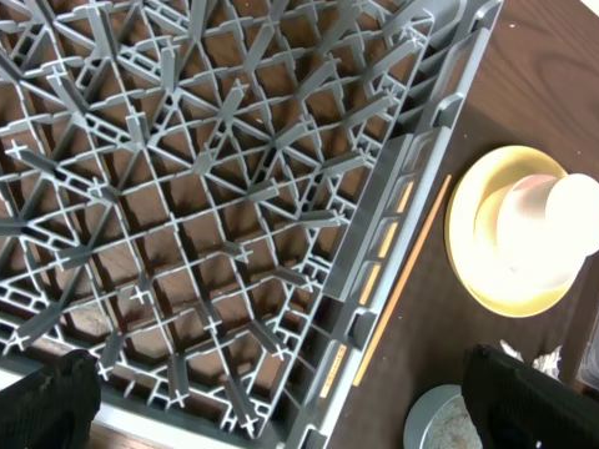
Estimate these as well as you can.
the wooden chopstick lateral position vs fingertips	0.172 meters right
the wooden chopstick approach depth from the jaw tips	0.324 meters
